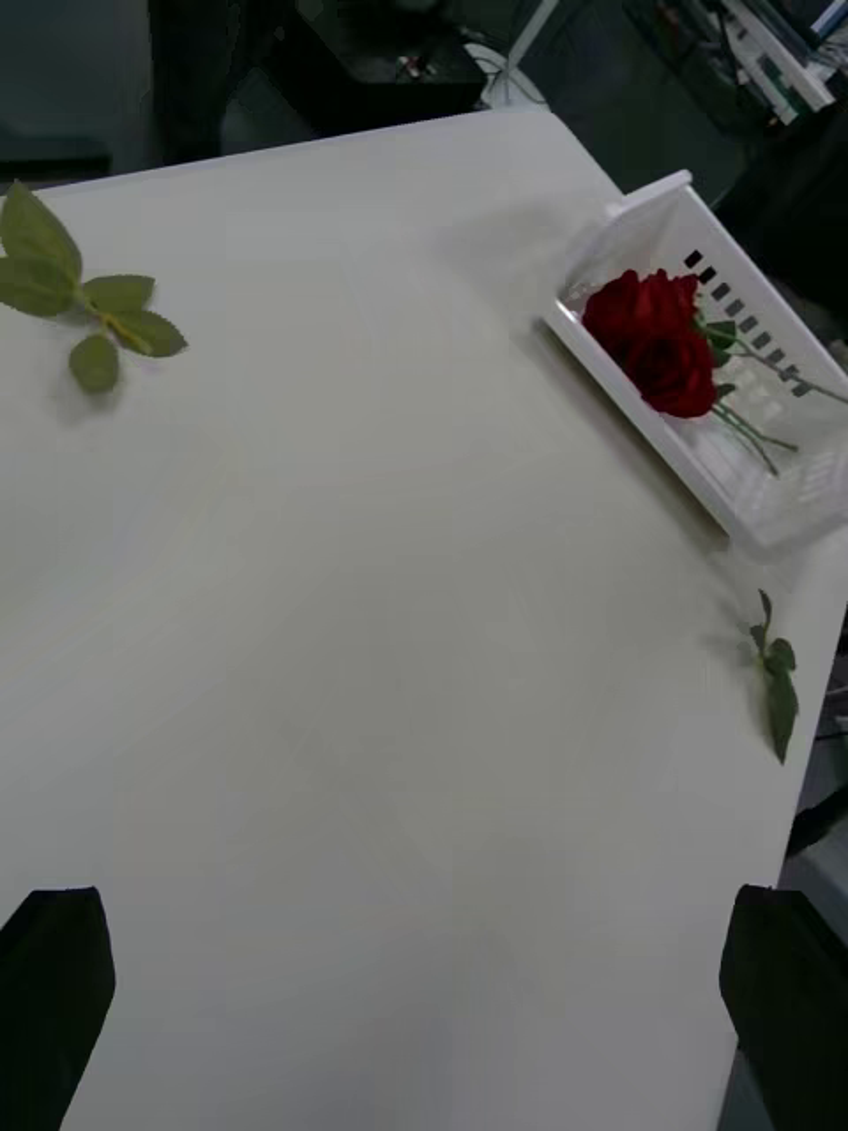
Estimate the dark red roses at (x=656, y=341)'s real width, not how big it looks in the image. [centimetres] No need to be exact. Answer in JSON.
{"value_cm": 11}
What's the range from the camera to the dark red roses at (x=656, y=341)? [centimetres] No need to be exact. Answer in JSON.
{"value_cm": 67}
